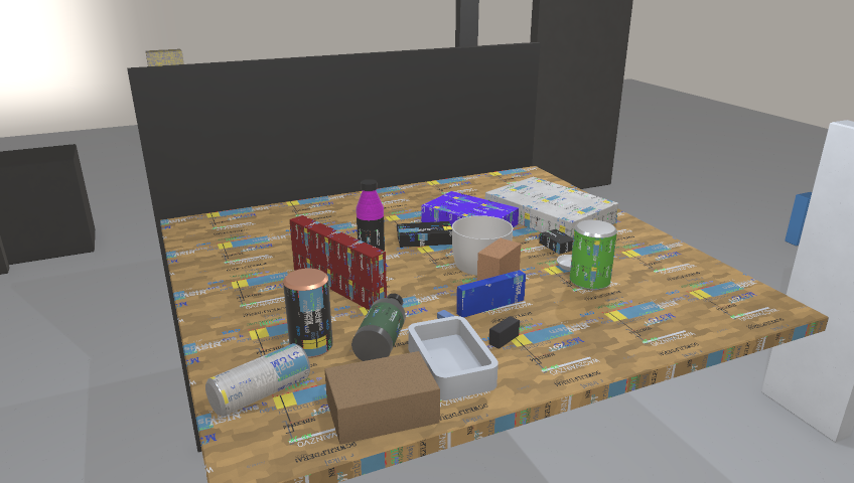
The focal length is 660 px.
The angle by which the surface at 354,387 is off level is 0°.
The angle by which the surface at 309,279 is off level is 0°.
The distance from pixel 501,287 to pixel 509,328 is 0.112 m.
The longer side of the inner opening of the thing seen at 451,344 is 0.130 m.
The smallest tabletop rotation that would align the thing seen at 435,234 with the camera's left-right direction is 8°.
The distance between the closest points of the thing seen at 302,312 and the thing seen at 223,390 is 0.025 m.
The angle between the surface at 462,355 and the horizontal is 0°.
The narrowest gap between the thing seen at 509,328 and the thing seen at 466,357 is 0.029 m.
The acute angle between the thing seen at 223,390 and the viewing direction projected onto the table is 49°.
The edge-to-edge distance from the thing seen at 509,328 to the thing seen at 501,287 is 0.070 m.
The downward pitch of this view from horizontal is 24°.
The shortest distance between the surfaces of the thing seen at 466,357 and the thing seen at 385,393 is 0.011 m.
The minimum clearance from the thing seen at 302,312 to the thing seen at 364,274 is 0.103 m.
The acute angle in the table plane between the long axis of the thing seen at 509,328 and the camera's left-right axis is 47°.
